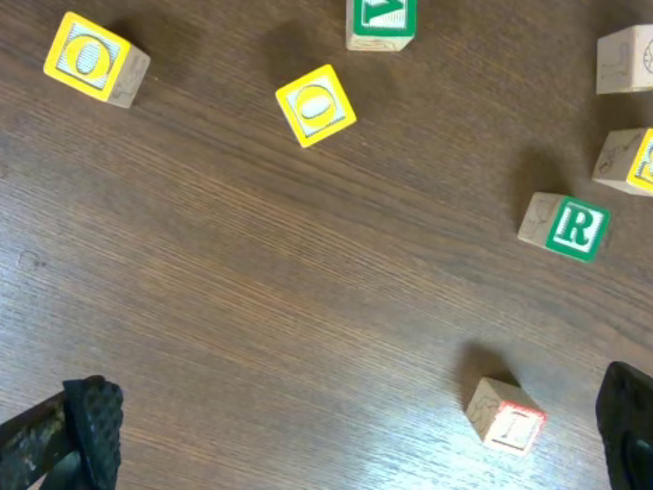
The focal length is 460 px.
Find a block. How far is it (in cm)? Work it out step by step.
Location: (94, 60)
Endpoints: (81, 92), (111, 33)
Size in the image = √((111 − 81)² + (92 − 33)²) = 66 px
Real size ≈ 3.0 cm
Depth = focal length × real size / size in the image = 460 × 3.0 / 66 = 20.9 cm
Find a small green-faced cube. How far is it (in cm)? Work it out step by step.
Location: (564, 223)
Endpoints: (556, 251), (573, 199)
Size in the image = √((573 − 556)² + (251 − 199)²) = 55 px
Real size ≈ 2.9 cm
Depth = focal length × real size / size in the image = 460 × 2.9 / 55 = 24.3 cm
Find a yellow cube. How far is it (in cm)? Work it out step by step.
Location: (314, 104)
Endpoints: (301, 77), (330, 134)
Size in the image = √((330 − 301)² + (134 − 77)²) = 64 px
Real size ≈ 3.0 cm
Depth = focal length × real size / size in the image = 460 × 3.0 / 64 = 21.6 cm
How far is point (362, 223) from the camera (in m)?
0.264
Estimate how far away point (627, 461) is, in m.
0.081
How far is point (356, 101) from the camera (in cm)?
25.2
